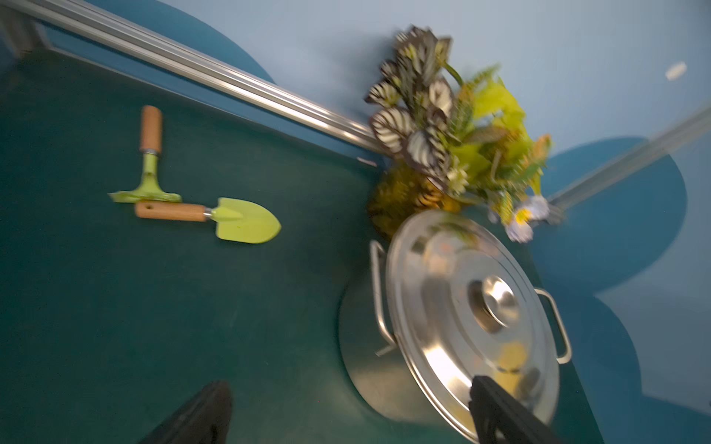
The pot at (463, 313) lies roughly 20.4 centimeters from the fingertips.
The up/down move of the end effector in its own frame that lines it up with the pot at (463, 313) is 10.3 centimeters down.
